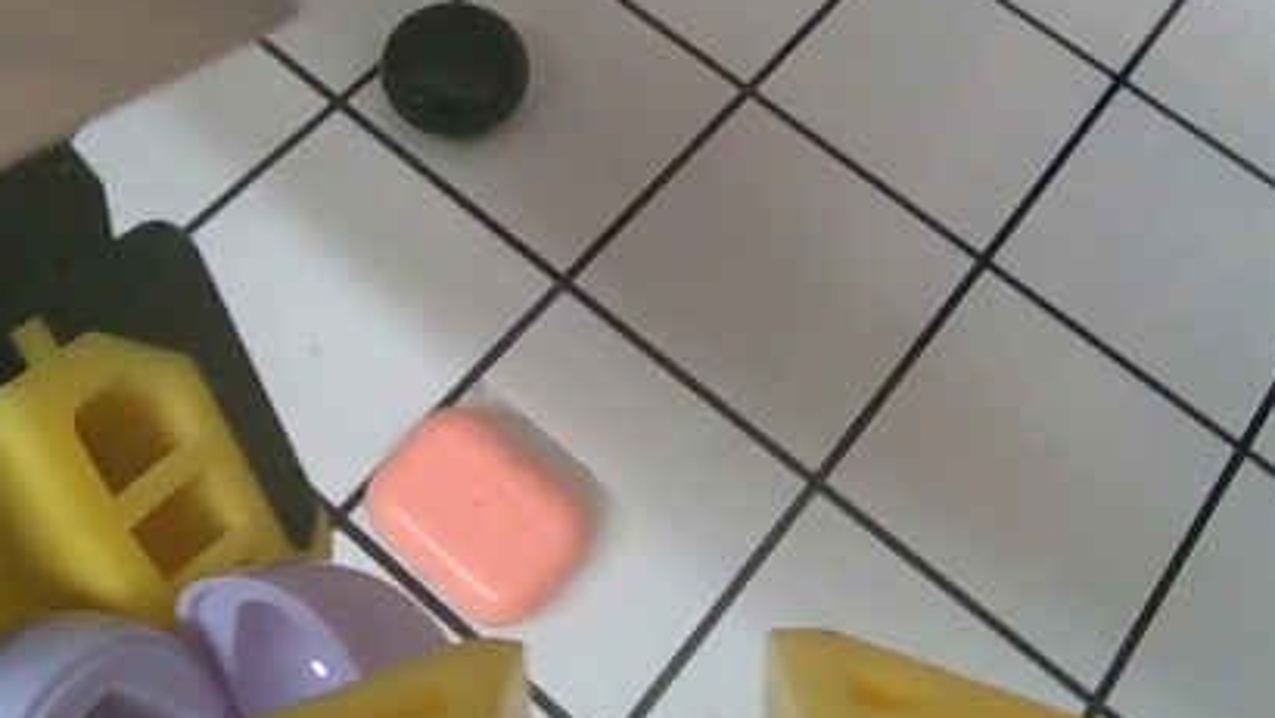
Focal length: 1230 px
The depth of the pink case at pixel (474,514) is 33.5 centimeters.
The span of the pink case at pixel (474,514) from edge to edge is 5.7 centimeters.
